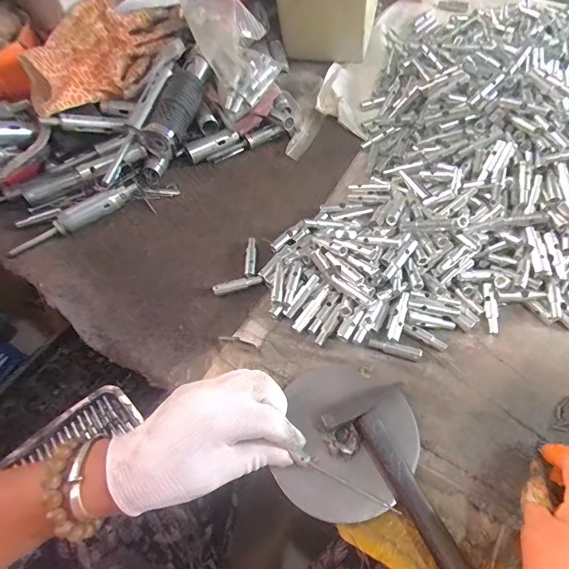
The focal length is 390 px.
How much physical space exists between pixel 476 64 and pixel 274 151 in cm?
27.5

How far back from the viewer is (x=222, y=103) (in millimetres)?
529

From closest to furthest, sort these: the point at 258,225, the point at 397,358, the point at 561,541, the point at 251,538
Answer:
the point at 561,541 < the point at 397,358 < the point at 258,225 < the point at 251,538

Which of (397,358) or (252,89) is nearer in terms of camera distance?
(397,358)

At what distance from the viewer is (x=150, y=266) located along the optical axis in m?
0.447

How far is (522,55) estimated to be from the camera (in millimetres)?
480

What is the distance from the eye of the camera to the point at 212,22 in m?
0.515

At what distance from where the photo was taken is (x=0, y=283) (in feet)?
3.965

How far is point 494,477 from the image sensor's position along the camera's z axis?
31.1 centimetres

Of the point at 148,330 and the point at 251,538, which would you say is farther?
the point at 251,538

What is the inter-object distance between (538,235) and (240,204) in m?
0.326

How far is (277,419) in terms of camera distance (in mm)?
300

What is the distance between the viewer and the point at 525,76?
46.1cm

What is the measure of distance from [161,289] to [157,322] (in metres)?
0.038

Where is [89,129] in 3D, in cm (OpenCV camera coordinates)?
(-23.1, -18.4, 50.5)

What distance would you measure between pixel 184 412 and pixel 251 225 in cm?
23.5

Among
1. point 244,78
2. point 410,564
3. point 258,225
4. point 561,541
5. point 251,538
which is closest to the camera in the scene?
point 561,541

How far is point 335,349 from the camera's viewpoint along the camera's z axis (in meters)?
0.380

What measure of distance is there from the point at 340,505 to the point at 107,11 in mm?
604

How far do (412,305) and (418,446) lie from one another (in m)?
0.132

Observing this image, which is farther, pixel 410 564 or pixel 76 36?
pixel 76 36

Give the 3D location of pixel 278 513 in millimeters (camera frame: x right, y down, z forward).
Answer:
(-10, 472, 792)

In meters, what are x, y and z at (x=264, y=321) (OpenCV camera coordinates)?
(-0.019, 0.038, 0.406)
